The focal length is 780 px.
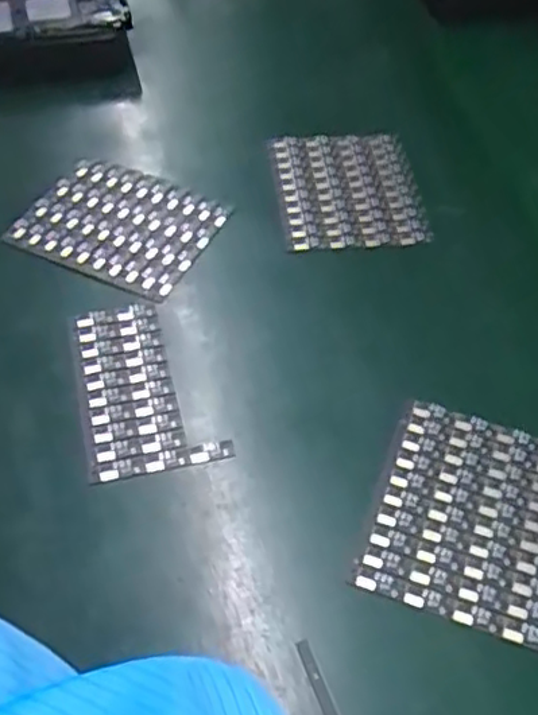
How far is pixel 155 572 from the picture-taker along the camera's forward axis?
30.9cm

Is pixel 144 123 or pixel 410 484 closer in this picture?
pixel 410 484

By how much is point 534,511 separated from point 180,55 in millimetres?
398

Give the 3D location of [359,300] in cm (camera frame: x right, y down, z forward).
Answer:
(4.8, -2.9, 41.3)

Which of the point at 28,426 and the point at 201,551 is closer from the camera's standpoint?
the point at 201,551

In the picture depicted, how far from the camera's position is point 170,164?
47.3cm

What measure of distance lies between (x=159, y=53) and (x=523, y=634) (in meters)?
0.44

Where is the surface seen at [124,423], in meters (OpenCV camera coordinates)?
(-0.065, 0.030, 0.351)

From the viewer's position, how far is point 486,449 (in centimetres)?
34.7

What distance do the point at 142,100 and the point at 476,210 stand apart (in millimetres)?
240

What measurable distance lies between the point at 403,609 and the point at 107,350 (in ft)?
0.61

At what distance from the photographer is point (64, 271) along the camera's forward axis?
41.6cm

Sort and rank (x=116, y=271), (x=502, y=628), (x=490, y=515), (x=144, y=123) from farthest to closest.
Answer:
(x=144, y=123) → (x=116, y=271) → (x=490, y=515) → (x=502, y=628)

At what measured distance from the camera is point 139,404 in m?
0.36

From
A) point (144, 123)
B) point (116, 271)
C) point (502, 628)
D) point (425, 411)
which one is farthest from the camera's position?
point (144, 123)

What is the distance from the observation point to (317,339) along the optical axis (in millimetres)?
399

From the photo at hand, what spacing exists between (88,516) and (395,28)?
46.0 cm

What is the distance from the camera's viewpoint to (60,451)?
34.2 centimetres

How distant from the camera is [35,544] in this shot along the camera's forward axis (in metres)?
0.32

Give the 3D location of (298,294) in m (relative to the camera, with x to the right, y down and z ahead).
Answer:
(0.016, -0.033, 0.414)

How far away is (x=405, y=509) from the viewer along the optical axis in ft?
1.07

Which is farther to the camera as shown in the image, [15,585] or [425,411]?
[425,411]

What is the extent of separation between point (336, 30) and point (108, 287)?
12.56 inches
